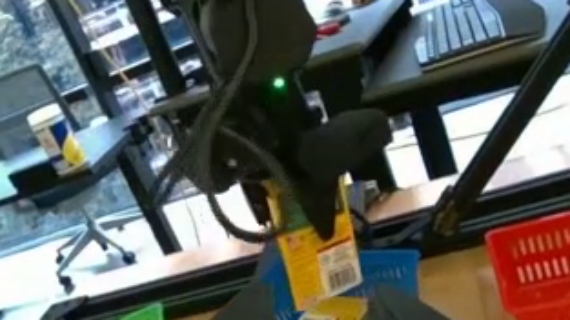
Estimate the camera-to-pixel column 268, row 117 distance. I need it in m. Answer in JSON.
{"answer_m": 0.42}

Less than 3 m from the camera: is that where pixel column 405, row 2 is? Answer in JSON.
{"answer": true}

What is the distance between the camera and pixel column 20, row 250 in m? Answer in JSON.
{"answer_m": 3.53}

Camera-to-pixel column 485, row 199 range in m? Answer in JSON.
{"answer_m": 0.62}

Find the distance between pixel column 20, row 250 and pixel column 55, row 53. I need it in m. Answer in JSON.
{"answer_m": 1.21}

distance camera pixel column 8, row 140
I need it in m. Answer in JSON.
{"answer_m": 3.19}

